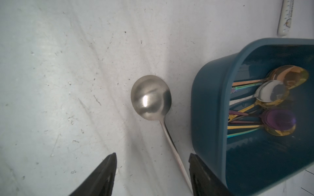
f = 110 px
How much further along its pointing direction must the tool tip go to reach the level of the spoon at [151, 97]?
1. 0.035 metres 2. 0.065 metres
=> 2
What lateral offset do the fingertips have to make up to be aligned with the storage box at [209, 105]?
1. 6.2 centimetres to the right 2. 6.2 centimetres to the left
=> 1
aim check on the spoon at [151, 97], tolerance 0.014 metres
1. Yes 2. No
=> 2
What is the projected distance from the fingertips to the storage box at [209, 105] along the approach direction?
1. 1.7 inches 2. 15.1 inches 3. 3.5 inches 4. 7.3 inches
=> 1
